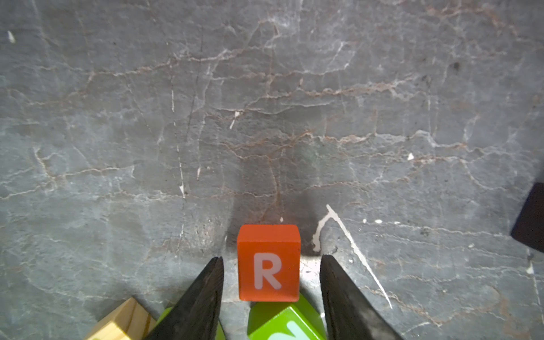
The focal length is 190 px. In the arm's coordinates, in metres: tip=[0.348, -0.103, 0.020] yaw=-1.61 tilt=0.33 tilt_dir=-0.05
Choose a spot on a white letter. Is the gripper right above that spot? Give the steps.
White letter: at (261, 256)
Spot straight below the gripper: (272, 269)
Gap right in the picture ≈ -0.005 m
Gap up in the picture ≈ 0.013 m
Picture right, in the arm's axes = (cos(yaw), sin(yaw)) = (cos(-1.61), sin(-1.61)) = (-0.039, -0.999)
Picture up, in the arm's axes = (-sin(yaw), cos(yaw)) = (0.999, -0.039)
Move = gap right × picture right + gap up × picture up = -0.005 × (-0.039, -0.999) + 0.013 × (0.999, -0.039) = (0.013, 0.004) m
New position = tip + move = (0.348, -0.103) + (0.013, 0.004) = (0.361, -0.099) m
Distance to move = √(0.013² + 0.004²) = 0.014 m
Lined up (within 0.02 m)? 0.014 < 0.02, so yes
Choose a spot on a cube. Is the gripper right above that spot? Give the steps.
Cube: at (129, 322)
Spot straight below the gripper: (272, 269)
Gap right in the picture ≈ -0.075 m
Gap up in the picture ≈ -0.028 m
Picture right, in the arm's axes = (cos(yaw), sin(yaw)) = (cos(-1.61), sin(-1.61)) = (-0.039, -0.999)
Picture up, in the arm's axes = (-sin(yaw), cos(yaw)) = (0.999, -0.039)
Move = gap right × picture right + gap up × picture up = -0.075 × (-0.039, -0.999) + (-0.028) × (0.999, -0.039) = (-0.025, 0.076) m
New position = tip + move = (0.348, -0.103) + (-0.025, 0.076) = (0.323, -0.027) m
Distance to move = √((-0.025)² + 0.076²) = 0.080 m
Lined up (within 0.02 m)? 0.080 ≥ 0.02, so no
